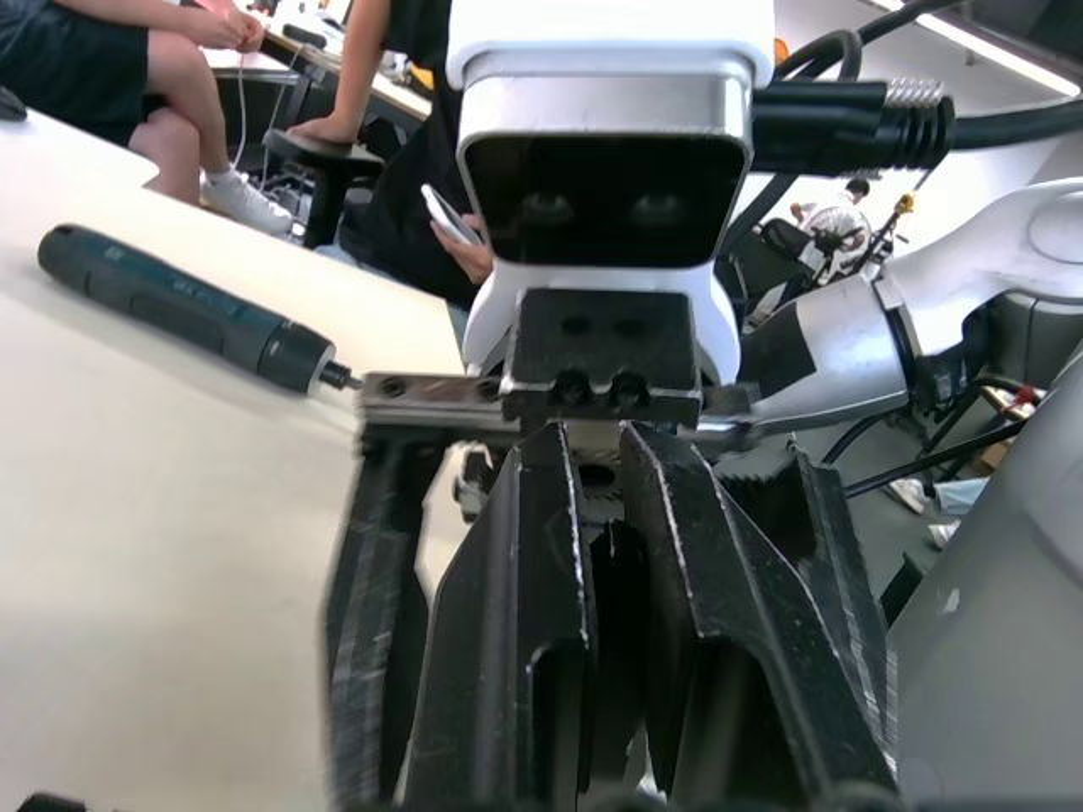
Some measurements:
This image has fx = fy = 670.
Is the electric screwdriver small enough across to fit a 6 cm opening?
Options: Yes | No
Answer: Yes
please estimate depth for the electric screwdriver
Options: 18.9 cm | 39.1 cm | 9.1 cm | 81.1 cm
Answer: 39.1 cm
